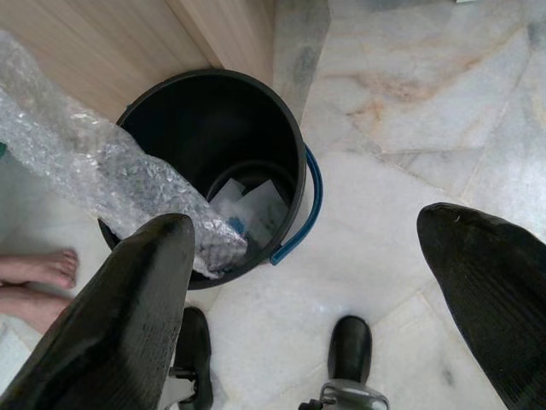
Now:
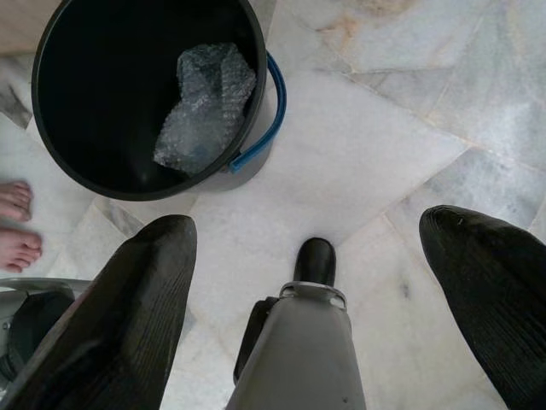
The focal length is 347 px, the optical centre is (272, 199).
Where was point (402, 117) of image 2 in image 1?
[434, 195]
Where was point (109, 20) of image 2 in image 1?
[164, 119]
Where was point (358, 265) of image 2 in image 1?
[396, 346]
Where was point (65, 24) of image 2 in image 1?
[127, 126]
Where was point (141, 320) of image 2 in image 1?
on the gripper
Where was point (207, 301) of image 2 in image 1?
[239, 379]
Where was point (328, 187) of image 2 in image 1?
[361, 264]
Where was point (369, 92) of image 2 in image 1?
[400, 172]
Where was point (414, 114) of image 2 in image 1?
[446, 193]
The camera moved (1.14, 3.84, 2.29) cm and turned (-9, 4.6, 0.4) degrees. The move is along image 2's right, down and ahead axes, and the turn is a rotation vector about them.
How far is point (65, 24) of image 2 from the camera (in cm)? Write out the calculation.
Match in image 1: (127, 126)
Lens distortion: small
Without the rotation = (127, 126) rotated by (9, -4.6, -0.4) degrees = (84, 64)
Parallax in y = 64 − 24 = 40 px
Pixels from centre = 64 − 199 = -135 px
Depth = (focal length × move down − pixels from centre × move ahead) / parallax = (347 × 3.84 − (-135) × 2.29) / 40 = (1332.48 − (-309.15)) / 40 = 1641.63 / 40 = 41.0 cm
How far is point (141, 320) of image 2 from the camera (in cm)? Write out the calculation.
Match in image 1: it moves with the camera, so can't triangulate
Depth ≈ 6.2 cm
